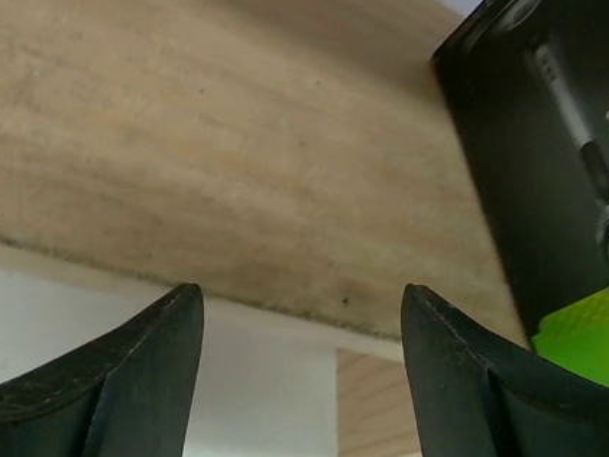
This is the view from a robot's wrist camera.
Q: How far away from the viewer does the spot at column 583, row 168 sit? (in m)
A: 0.196 m
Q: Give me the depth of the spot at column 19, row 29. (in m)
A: 0.158 m
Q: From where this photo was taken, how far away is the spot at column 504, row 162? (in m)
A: 0.227 m
